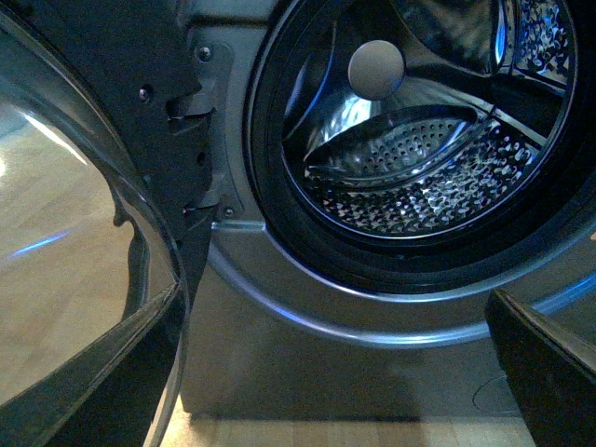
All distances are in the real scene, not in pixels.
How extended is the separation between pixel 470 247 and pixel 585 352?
41.7 centimetres

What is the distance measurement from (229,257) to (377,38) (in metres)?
0.514

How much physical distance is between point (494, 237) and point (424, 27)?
436mm

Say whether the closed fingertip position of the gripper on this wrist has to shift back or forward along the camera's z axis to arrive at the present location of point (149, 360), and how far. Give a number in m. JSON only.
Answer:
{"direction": "back", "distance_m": 0.022}

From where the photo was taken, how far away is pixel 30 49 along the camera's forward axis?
0.153 meters

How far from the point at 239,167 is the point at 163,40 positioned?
5.25 inches

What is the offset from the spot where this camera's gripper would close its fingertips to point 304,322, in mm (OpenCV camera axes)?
(-2, 97, 358)

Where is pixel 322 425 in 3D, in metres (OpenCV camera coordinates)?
(0.040, 0.313, 0.591)

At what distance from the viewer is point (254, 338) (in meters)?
0.474

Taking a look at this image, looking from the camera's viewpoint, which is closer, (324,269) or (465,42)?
(324,269)

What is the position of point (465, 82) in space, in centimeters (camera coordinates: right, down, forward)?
(33.3, -29.1, 73.3)

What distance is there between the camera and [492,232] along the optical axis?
0.460 meters

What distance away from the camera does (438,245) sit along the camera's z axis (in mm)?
477

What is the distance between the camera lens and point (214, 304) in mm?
438

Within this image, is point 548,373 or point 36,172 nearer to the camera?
point 548,373

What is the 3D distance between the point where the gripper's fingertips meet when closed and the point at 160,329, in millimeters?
45

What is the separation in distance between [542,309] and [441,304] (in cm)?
12.3

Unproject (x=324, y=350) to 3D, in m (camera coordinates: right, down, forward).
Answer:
(0.036, 0.160, 0.490)

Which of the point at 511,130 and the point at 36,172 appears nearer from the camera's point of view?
the point at 36,172

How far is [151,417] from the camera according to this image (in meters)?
0.084

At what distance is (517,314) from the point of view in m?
0.085

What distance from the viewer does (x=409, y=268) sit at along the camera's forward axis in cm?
45.2

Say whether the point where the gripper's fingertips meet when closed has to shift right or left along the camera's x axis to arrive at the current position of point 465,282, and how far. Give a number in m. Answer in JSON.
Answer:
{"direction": "right", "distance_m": 0.192}

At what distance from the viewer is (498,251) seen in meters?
0.430

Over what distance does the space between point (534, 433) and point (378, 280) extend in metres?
0.373

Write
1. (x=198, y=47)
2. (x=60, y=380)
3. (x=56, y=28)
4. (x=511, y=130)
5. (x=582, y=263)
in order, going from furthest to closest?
1. (x=511, y=130)
2. (x=582, y=263)
3. (x=198, y=47)
4. (x=56, y=28)
5. (x=60, y=380)

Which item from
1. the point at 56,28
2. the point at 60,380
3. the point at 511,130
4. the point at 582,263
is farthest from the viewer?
the point at 511,130
